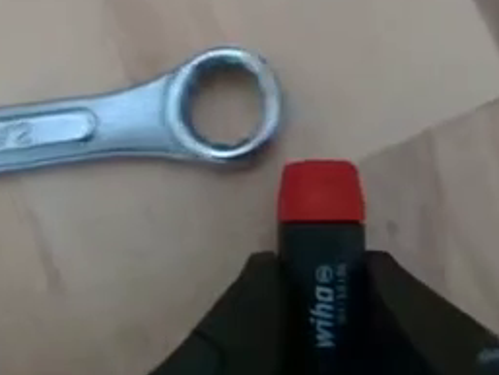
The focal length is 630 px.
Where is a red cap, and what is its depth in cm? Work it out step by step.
Location: (321, 183)
Edges: (280, 191), (362, 191)
Size in pixels = 362 - 280 = 82 px
Physical size ≈ 1.2 cm
Depth = focal length × physical size / size in pixels = 630 × 1.2 / 82 = 9.2 cm
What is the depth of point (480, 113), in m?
0.102
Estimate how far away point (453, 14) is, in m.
0.103
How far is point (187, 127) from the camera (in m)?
0.095
